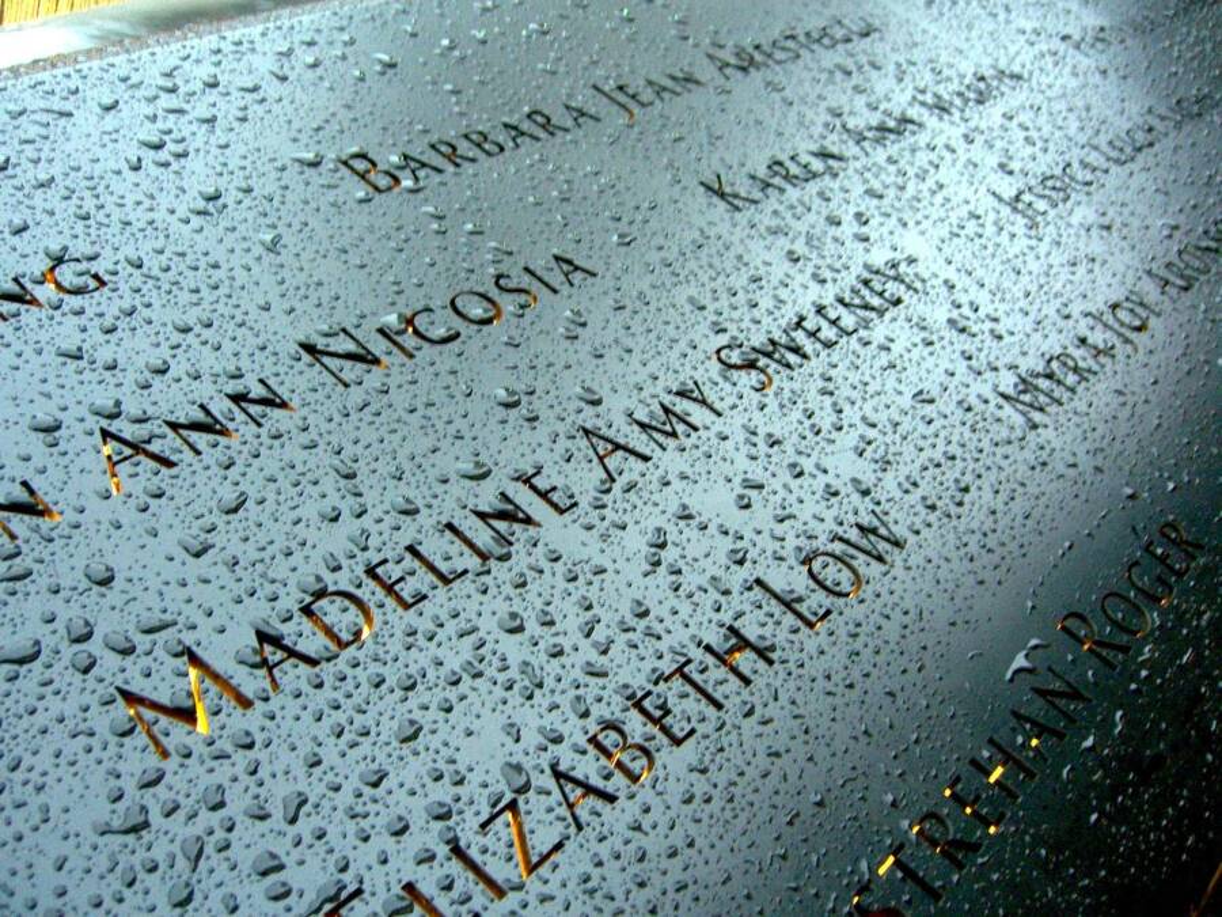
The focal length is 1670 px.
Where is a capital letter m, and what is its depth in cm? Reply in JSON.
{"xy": [182, 712], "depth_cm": 59.8}
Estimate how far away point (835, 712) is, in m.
0.665
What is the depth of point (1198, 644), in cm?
74.6
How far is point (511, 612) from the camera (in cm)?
66.2
